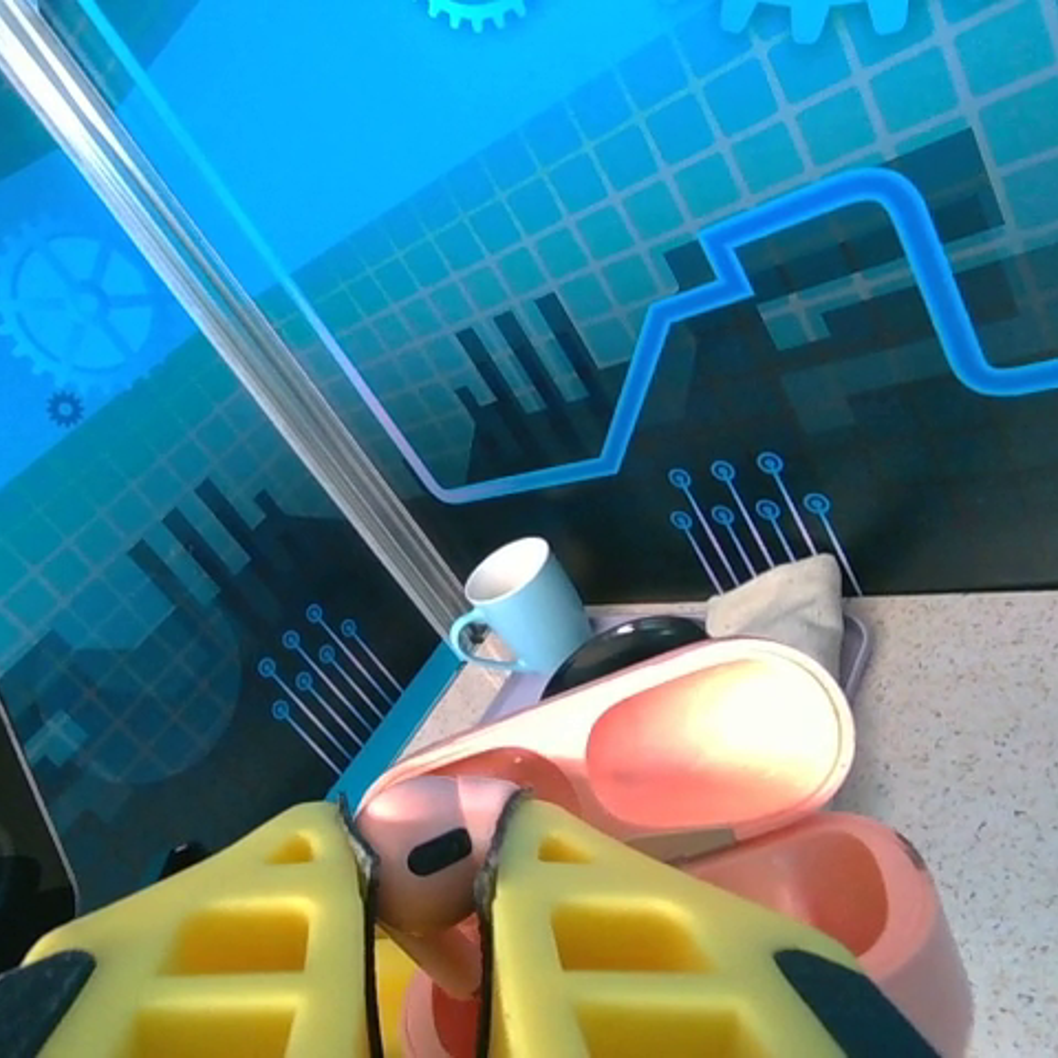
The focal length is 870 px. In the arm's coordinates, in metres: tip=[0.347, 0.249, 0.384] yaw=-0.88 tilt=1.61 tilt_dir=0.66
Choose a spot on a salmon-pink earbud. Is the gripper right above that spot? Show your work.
Salmon-pink earbud: pixel (422, 871)
Going straight down, the gripper lands at: (430, 858)
Gap right in the image ≈ 0.003 m
Gap up in the image ≈ -0.009 m
Image right, in the arm's axes = (cos(yaw), sin(yaw)) = (cos(-0.88), sin(-0.88)) = (0.637, -0.771)
Image up, in the arm's axes = (-sin(yaw), cos(yaw)) = (0.771, 0.637)
Move = gap right × image right + gap up × image up = 0.003 × (0.637, -0.771) + (-0.009) × (0.771, 0.637) = (-0.005, -0.008) m
Goal = tip + move = (0.347, 0.249) + (-0.005, -0.008) = (0.342, 0.241) m
Length of the move = √((-0.005)² + (-0.008)²) = 0.009 m
Lined up (within 0.02 m)? 0.009 < 0.02, so yes
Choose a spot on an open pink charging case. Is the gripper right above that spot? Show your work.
Open pink charging case: pixel (746, 770)
Going straight down, the gripper lands at: (430, 858)
Gap right in the image ≈ 0.033 m
Gap up in the image ≈ 0.008 m
Image right, in the arm's axes = (cos(yaw), sin(yaw)) = (cos(-0.88), sin(-0.88)) = (0.637, -0.771)
Image up, in the arm's axes = (-sin(yaw), cos(yaw)) = (0.771, 0.637)
Move = gap right × image right + gap up × image up = 0.033 × (0.637, -0.771) + 0.008 × (0.771, 0.637) = (0.027, -0.020) m
Goal = tip + move = (0.347, 0.249) + (0.027, -0.020) = (0.374, 0.229) m
Length of the move = √(0.027² + (-0.020)²) = 0.034 m
Lined up (within 0.02 m)? 0.034 ≥ 0.02, so no
